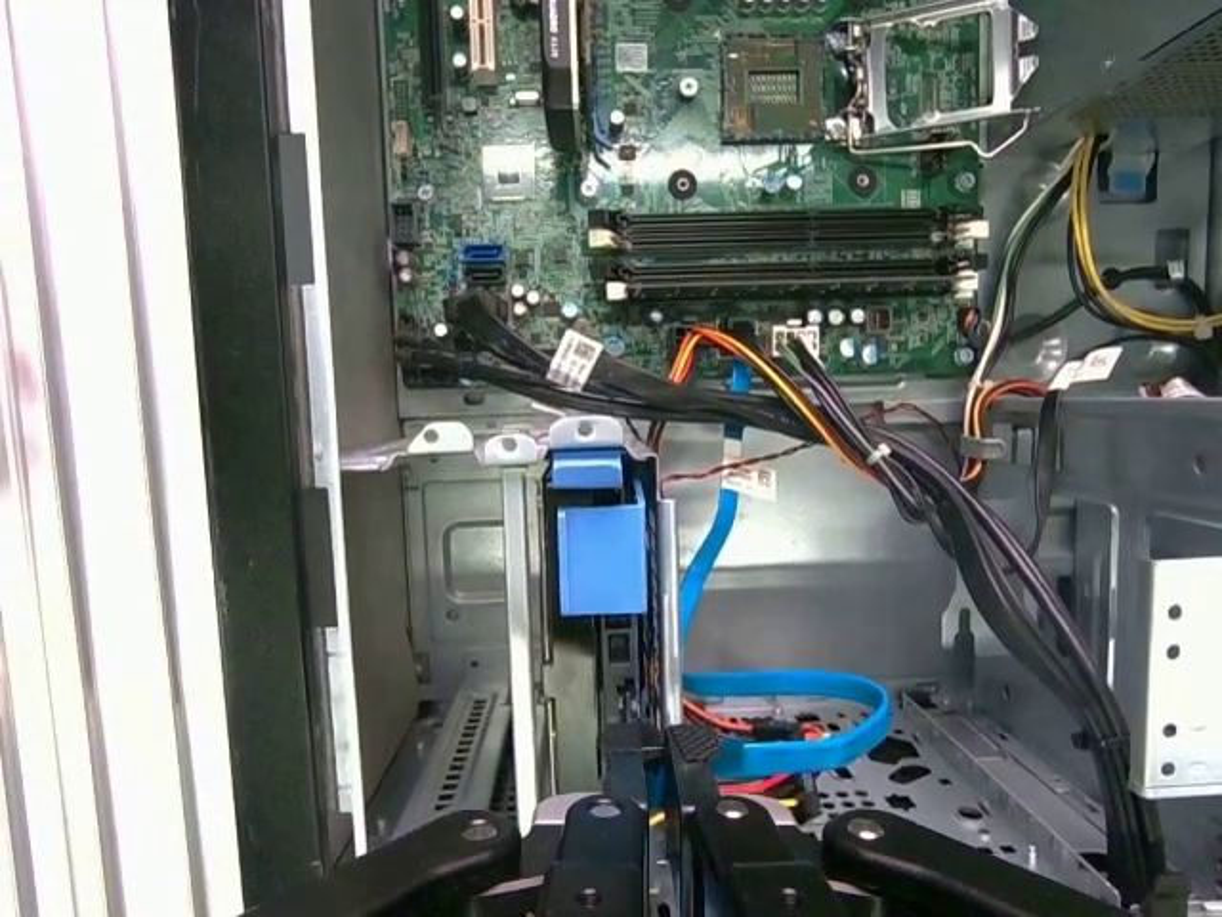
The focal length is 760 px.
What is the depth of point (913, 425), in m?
0.33
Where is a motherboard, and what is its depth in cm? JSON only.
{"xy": [631, 167], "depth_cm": 31.1}
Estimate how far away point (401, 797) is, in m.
0.25
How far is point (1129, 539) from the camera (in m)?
0.24
